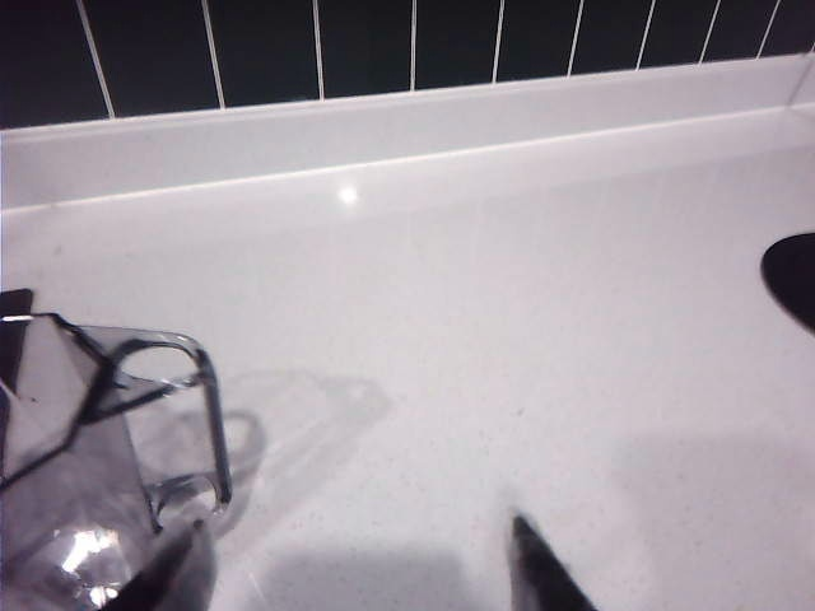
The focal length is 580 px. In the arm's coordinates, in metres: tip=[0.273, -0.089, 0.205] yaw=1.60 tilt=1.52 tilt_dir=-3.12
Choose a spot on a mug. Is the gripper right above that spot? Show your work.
Mug: at (110, 446)
Going straight down, the gripper lands: below the picture
Offset right in the picture ~ -0.096 m
Offset up in the picture ~ 0.075 m
Picture right, in the arm's axes = (cos(yaw), sin(yaw)) = (cos(1.60), sin(1.60)) = (-0.029, 1.000)
Picture up, in the arm's axes = (-sin(yaw), cos(yaw)) = (-1.000, -0.029)
Move = offset right * picture right + offset up * picture up = -0.096 * (-0.029, 1.000) + 0.075 * (-1.000, -0.029) = (-0.072, -0.098) m
Target = tip + move = (0.273, -0.089) + (-0.072, -0.098) = (0.201, -0.187) m
Distance to move = sqrt((-0.072)**2 + (-0.098)**2) = 0.122 m
Lined up (within 0.02 m)? 0.122 >= 0.02, so no
